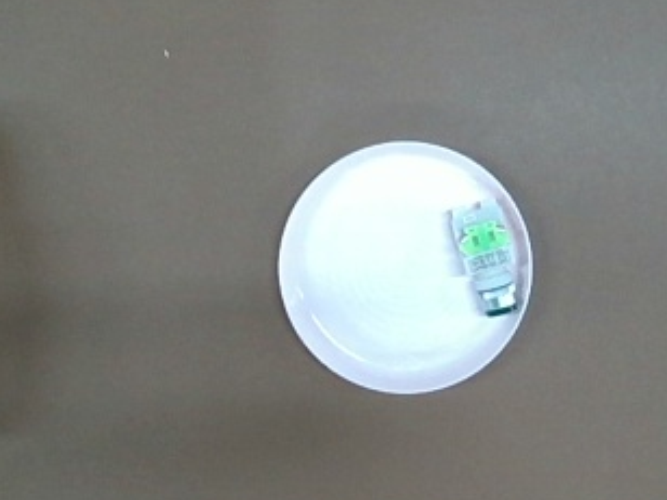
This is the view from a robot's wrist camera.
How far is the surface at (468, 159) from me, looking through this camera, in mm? 599 mm from the camera.
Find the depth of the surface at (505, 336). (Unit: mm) Somewhere near 606 mm.
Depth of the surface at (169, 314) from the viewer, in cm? 64.3 cm.
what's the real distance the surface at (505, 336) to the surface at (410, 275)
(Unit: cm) 8.3 cm or so.
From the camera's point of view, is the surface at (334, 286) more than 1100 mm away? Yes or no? No.
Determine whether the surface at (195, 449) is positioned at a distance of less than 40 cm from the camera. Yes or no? No.
